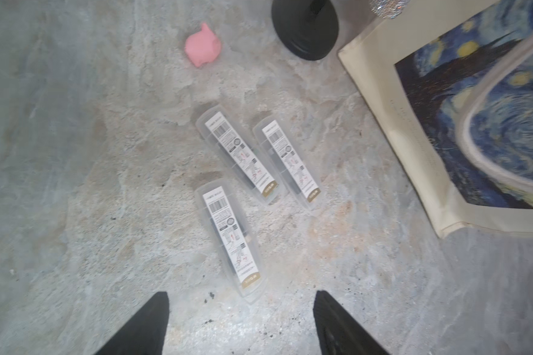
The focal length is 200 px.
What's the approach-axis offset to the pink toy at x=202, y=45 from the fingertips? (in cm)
21.8
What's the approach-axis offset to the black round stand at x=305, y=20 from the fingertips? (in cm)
30.3
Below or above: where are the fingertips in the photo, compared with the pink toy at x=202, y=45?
below
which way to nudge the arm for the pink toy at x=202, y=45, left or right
left
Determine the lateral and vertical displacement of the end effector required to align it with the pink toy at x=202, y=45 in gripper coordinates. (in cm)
left by 4.8, up by 11.5
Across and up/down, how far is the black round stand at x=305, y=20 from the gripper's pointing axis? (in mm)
right by 91, up by 152
